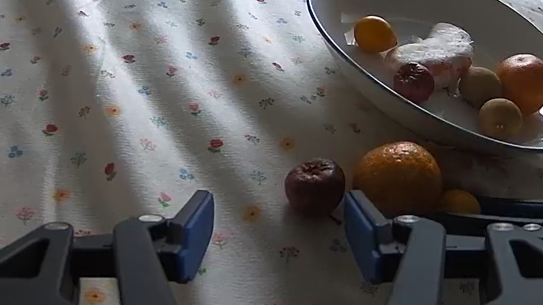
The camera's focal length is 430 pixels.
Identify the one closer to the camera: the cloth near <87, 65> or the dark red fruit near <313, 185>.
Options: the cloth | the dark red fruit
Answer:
the dark red fruit
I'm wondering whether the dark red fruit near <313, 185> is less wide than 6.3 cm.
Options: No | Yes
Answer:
Yes
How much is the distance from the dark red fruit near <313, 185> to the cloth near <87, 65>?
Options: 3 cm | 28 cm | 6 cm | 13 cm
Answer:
13 cm
